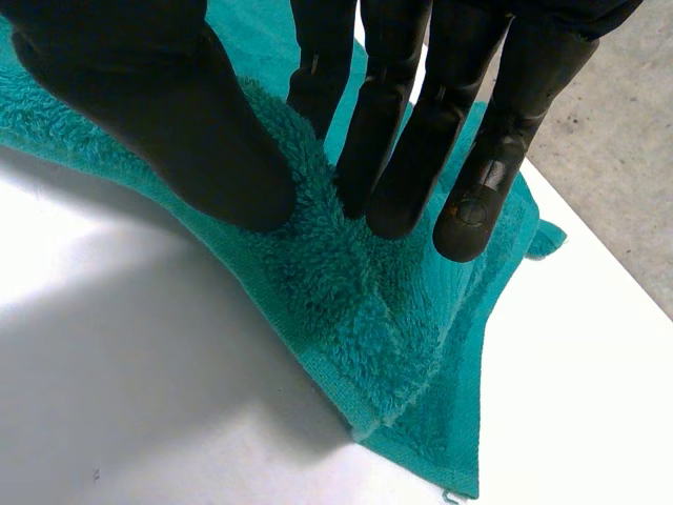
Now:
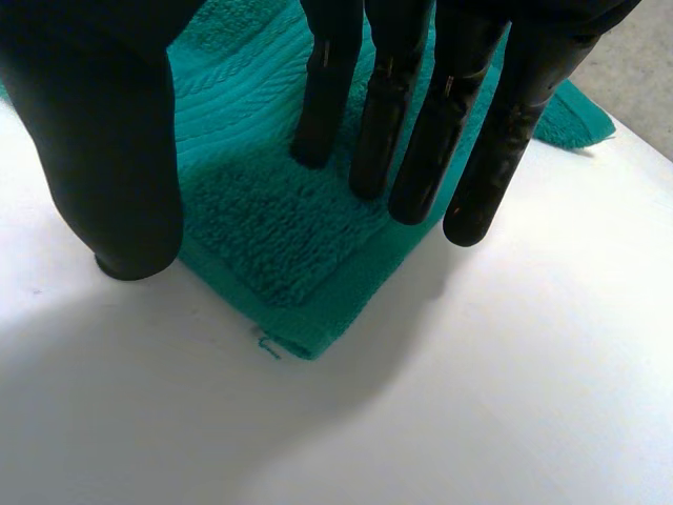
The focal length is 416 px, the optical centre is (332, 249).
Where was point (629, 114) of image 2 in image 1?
[579, 203]
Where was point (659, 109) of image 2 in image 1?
[603, 204]
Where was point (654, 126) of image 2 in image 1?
[597, 217]
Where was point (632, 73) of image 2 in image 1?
[585, 169]
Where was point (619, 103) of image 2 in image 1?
[572, 192]
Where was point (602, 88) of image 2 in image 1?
[560, 177]
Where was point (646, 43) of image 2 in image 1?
[598, 148]
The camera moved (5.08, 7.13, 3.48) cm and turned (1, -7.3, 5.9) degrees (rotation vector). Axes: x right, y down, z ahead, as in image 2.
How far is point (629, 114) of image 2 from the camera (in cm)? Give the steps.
Same point in image 1: (579, 203)
Lens distortion: small
Without the rotation = (579, 203) rotated by (-1, 7.3, -5.9) degrees = (650, 176)
Disparity in y = 176 - 114 = 62 px
Pixels from centre = 176 - 249 = -73 px
Depth = (focal length · move down - pixels from centre · move ahead) / disparity = (416 · 7.13 - (-73) · 3.48) / 62 = (2966.08 - (-254.04)) / 62 = 3220.12 / 62 = 51.9 cm
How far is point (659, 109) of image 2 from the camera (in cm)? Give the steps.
Same point in image 1: (603, 204)
Lens distortion: small
Without the rotation = (603, 204) rotated by (-1, 7.3, -5.9) degrees = (678, 174)
Disparity in y = 174 - 109 = 65 px
Pixels from centre = 174 - 249 = -75 px
Depth = (focal length · move down - pixels from centre · move ahead) / disparity = (416 · 7.13 - (-75) · 3.48) / 65 = (2966.08 - (-261)) / 65 = 3227.08 / 65 = 49.6 cm
